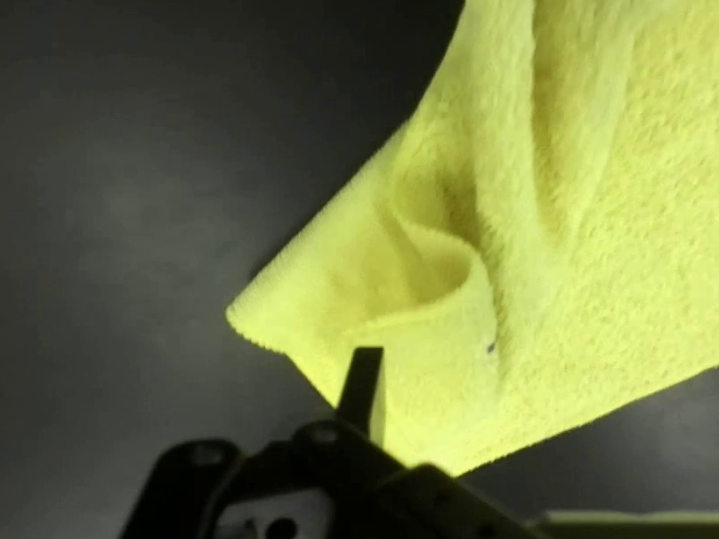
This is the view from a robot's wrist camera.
Input: Pick the farther one: the towel at (712, 178) or the point at (664, 435).
Output: It would be the point at (664, 435).
Input: Pick the farther one: the point at (455, 139) or the point at (142, 314).
Output: It would be the point at (142, 314).
Input: Pick the farther one: the point at (205, 382) or the point at (443, 34).
Output: It would be the point at (205, 382).
Input: what is distance of the point at (531, 129) to the camera
Output: 20.9 cm, roughly.
Input: What's the straight distance from the towel at (712, 178) over to the point at (531, 129)?
Output: Estimated: 6.8 cm.
Input: The point at (405, 214) is how far from the camera?
Output: The camera is 22.9 cm from the point at (405, 214).
